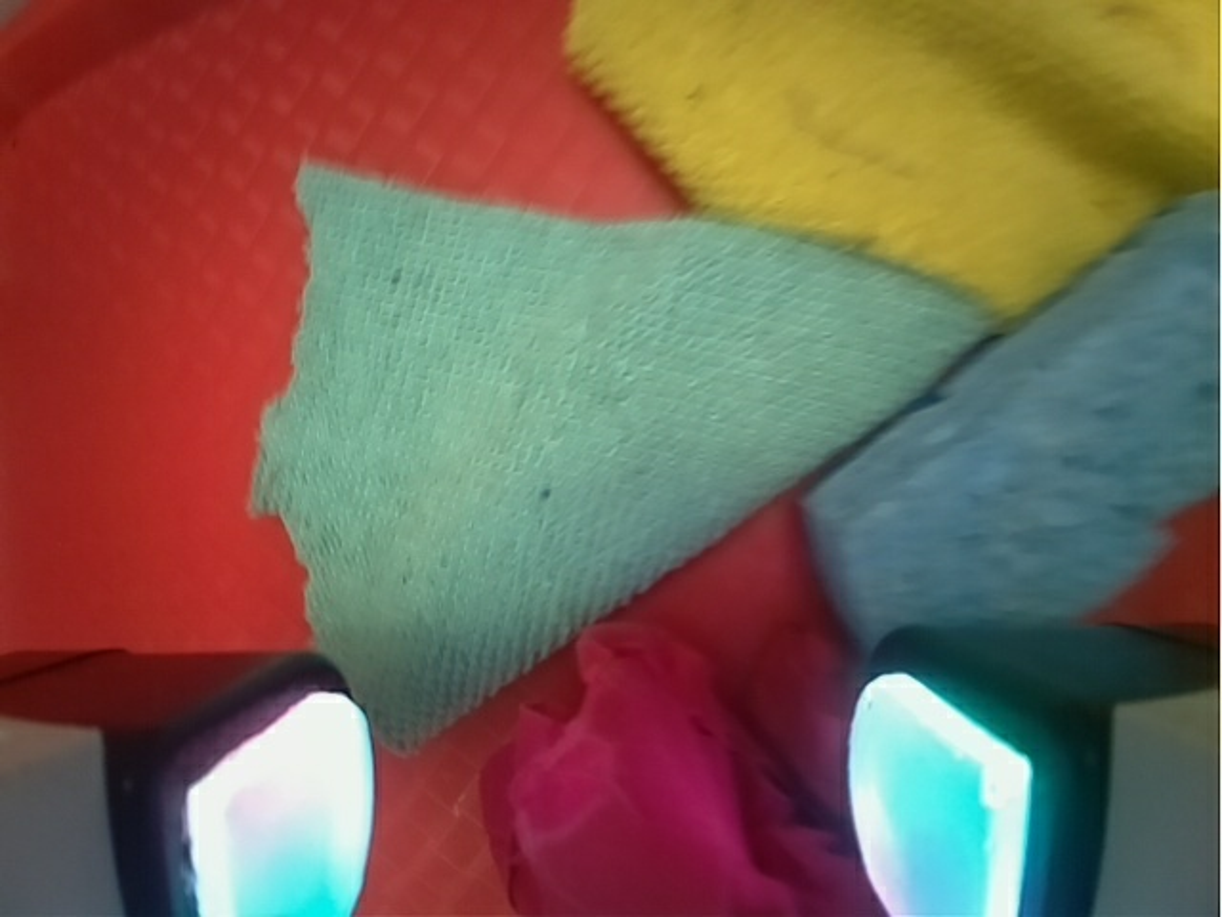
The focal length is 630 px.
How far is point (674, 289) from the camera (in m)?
0.087
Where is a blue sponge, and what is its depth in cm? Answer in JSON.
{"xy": [1039, 470], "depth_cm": 6.8}
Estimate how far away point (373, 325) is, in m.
0.104
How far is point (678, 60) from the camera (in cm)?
8.8
